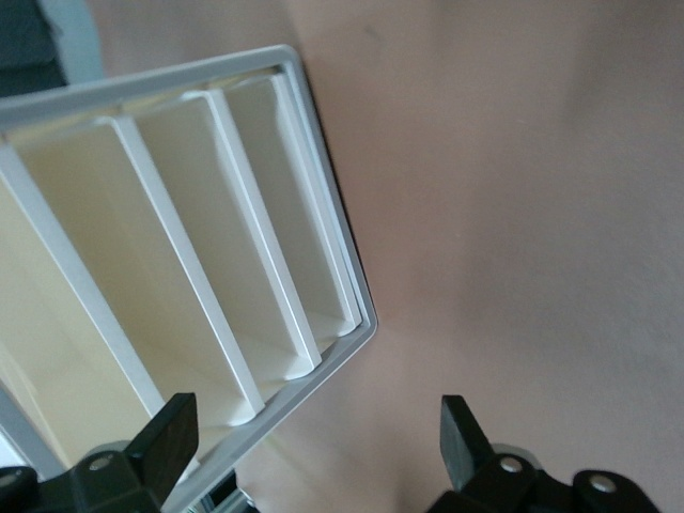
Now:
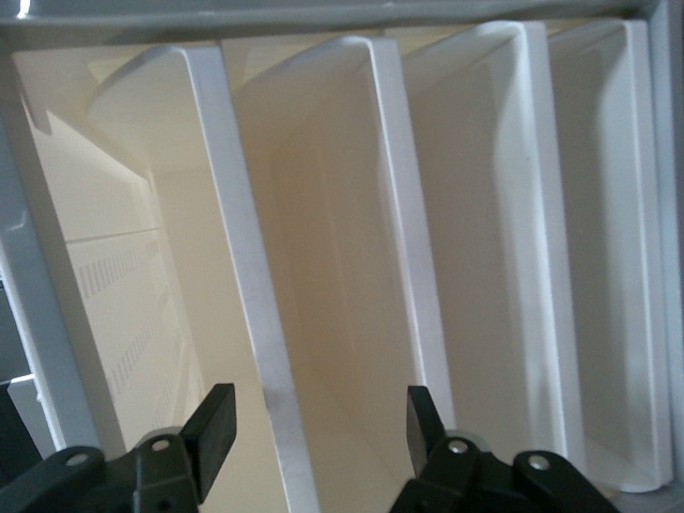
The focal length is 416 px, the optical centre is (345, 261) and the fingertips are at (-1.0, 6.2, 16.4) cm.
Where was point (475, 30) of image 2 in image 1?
[180, 97]
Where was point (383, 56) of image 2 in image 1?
[126, 129]
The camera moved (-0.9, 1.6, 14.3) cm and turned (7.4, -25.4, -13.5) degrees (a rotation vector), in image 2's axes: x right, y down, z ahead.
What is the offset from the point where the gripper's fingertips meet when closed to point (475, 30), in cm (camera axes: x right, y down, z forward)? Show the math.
Match in image 1: (180, 97)
Lens distortion: small
With the camera's turn undone = (180, 97) rotated by (-7.4, 25.4, 13.5) degrees = (406, 153)
Shift in y = 153 − 30 = 123 px
Pixels from centre = 153 − 261 = -108 px
Depth = (focal length × move down − pixels from centre × move ahead) ÷ shift = (416 × 1.6 − (-108) × 14.3) ÷ 123 = (665.6 − (-1544.4)) ÷ 123 = 2210 ÷ 123 = 18.0 cm
Right of the camera = (x − centre x) × depth ÷ focal length = (475 − 345) × 18.0 ÷ 416 = 5.6 cm
Down from the camera = (y − centre y) × depth ÷ focal length = (30 − 261) × 18.0 ÷ 416 = -10.0 cm
Offset = (right, down, depth) − fingertips = (5.6, -10.0, 18.0) − (-1.0, 6.2, 16.4) = (6.6, -16.2, 1.6) cm
Between the fingers? no
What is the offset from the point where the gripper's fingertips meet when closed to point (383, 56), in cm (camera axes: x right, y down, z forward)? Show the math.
Match in image 1: (126, 129)
Lens distortion: small
With the camera's turn undone = (126, 129) rotated by (-7.4, 25.4, 13.5) degrees = (355, 176)
Shift in y = 176 − 56 = 120 px
Pixels from centre = 176 − 261 = -85 px
Depth = (focal length × move down − pixels from centre × move ahead) ÷ shift = (416 × 1.6 − (-85) × 14.3) ÷ 120 = (665.6 − (-1215.5)) ÷ 120 = 1881.1 ÷ 120 = 15.7 cm
Right of the camera = (x − centre x) × depth ÷ focal length = (383 − 345) × 15.7 ÷ 416 = 1.4 cm
Down from the camera = (y − centre y) × depth ÷ focal length = (56 − 261) × 15.7 ÷ 416 = -7.7 cm
Offset = (right, down, depth) − fingertips = (1.4, -7.7, 15.7) − (-1.0, 6.2, 16.4) = (2.4, -13.9, -0.7) cm
Between the fingers? no
